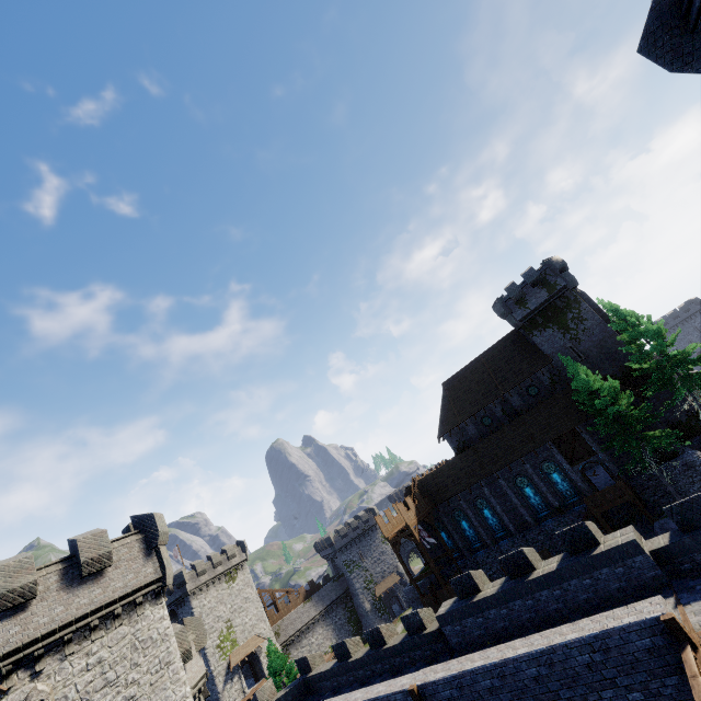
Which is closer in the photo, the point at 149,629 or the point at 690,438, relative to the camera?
the point at 149,629

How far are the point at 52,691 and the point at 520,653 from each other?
19.0 metres

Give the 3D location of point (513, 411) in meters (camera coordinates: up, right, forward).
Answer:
(-6.66, 17.81, 38.38)

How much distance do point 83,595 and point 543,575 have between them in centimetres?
2129

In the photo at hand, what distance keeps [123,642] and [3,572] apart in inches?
250

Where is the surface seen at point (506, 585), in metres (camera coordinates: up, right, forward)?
(-10.74, 7.13, 16.02)

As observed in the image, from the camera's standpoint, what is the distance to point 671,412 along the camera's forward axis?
31.0 m

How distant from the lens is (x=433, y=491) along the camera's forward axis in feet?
133

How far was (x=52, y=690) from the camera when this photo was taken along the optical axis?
14695 millimetres

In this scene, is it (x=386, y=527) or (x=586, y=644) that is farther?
(x=386, y=527)

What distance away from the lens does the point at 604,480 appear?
34.8 m

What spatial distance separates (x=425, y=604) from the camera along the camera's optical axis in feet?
108

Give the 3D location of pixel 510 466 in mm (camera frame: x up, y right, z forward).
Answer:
(-11735, 16295, 35594)

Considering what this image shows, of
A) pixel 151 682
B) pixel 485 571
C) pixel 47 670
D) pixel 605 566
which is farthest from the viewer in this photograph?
pixel 485 571

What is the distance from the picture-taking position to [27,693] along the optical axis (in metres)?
14.3

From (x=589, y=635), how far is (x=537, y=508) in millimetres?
26334

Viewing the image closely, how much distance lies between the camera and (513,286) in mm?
37719

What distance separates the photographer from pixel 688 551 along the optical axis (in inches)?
498

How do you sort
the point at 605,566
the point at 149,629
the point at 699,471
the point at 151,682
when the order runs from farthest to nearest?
the point at 699,471, the point at 149,629, the point at 151,682, the point at 605,566

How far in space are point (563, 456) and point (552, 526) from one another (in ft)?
21.7

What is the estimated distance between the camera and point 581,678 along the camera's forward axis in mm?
11125

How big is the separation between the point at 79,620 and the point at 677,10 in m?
30.3
